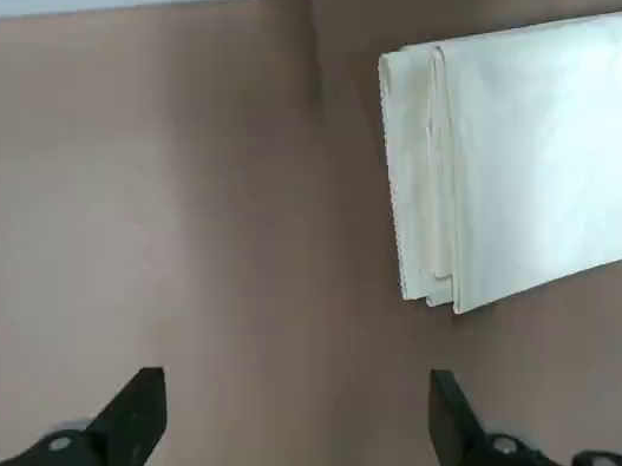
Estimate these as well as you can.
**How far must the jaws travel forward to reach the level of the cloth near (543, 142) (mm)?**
280 millimetres

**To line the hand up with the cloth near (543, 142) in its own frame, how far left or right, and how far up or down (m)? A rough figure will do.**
right by 0.20 metres / up by 0.10 metres

